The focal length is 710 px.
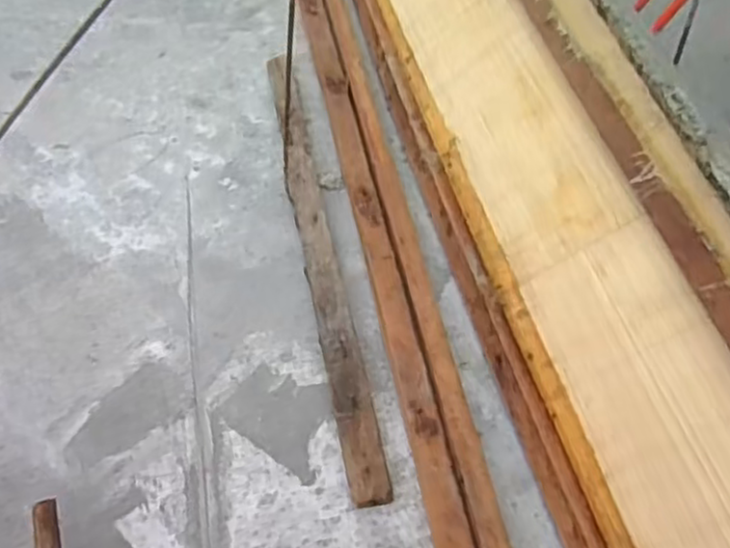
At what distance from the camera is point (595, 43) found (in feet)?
5.218

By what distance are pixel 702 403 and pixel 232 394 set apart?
851 millimetres

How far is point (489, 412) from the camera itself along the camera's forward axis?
4.562 feet

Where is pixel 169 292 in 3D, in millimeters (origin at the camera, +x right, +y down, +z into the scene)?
(-432, 42, 1566)

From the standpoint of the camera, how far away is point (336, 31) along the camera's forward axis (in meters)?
2.044

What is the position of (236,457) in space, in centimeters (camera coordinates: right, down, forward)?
(-24.1, 34.5, 133.4)

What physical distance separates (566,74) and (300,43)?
0.795 meters

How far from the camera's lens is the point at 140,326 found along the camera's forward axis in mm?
1510

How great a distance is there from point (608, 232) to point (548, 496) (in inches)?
21.04

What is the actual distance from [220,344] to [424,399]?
0.446 metres

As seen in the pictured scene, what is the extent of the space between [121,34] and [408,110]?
0.888 m

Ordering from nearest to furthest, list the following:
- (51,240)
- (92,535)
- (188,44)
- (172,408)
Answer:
(92,535)
(172,408)
(51,240)
(188,44)

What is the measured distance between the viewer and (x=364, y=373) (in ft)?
4.544

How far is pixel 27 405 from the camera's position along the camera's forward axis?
1397mm

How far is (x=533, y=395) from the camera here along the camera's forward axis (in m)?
1.348

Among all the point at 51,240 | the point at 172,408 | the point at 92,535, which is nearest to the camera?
the point at 92,535

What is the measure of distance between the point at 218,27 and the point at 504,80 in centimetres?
88.8

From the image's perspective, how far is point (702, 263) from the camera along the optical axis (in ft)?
4.111

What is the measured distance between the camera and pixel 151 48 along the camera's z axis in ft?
6.623

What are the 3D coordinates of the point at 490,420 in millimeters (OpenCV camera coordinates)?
(241, 281, 1381)

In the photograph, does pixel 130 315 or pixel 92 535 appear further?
pixel 130 315

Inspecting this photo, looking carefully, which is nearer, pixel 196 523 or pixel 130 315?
pixel 196 523

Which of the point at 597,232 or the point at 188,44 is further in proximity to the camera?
the point at 188,44
